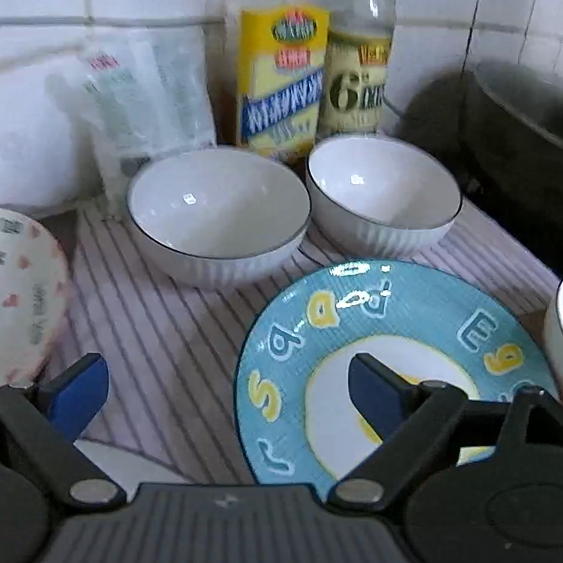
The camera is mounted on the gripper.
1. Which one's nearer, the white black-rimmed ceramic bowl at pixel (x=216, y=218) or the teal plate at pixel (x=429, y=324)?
teal plate
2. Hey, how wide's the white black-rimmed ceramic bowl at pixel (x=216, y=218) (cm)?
12.4
